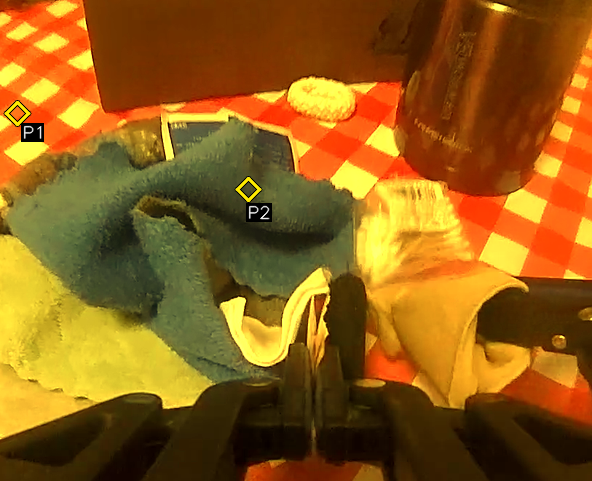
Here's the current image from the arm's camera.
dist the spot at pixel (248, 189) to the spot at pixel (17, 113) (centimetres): 26.7
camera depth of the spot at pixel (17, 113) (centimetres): 39.9
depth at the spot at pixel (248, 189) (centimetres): 25.3
